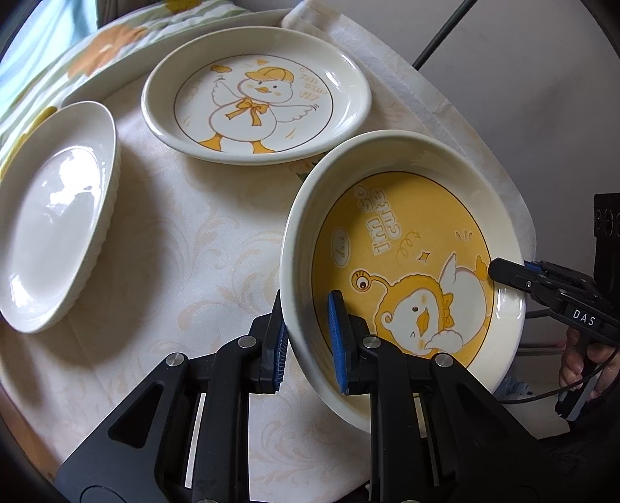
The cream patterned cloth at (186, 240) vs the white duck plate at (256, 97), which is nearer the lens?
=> Going with the cream patterned cloth.
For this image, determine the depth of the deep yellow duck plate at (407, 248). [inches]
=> Somewhere near 5.8in.
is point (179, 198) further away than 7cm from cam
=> Yes.
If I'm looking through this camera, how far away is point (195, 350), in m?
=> 0.107m or so.
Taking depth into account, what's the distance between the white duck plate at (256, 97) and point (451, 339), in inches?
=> approx 9.0in
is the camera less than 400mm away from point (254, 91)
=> Yes.
